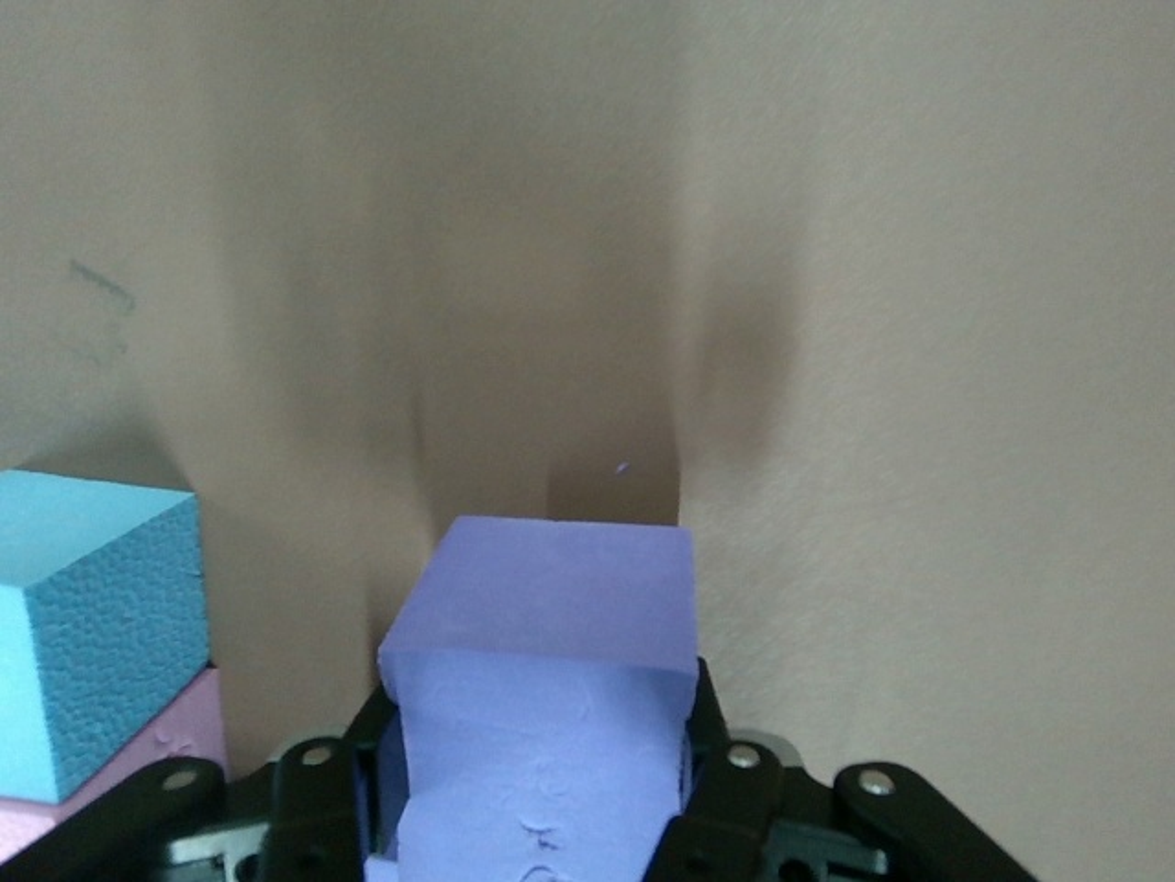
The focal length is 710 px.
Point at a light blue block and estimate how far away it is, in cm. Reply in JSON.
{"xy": [90, 634], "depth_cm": 17.2}
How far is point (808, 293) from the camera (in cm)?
17.4
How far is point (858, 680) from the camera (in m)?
0.20
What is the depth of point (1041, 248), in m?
0.17
